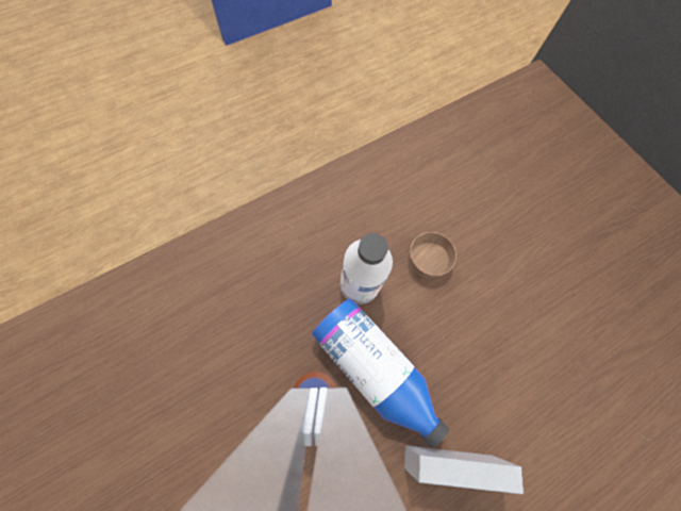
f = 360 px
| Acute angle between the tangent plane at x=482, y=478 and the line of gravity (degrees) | 90° |
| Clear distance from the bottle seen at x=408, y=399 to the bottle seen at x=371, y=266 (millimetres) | 6 millimeters |
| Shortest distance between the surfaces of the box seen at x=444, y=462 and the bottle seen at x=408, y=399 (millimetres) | 4 millimeters |
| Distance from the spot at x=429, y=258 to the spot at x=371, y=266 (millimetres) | 158 millimeters |
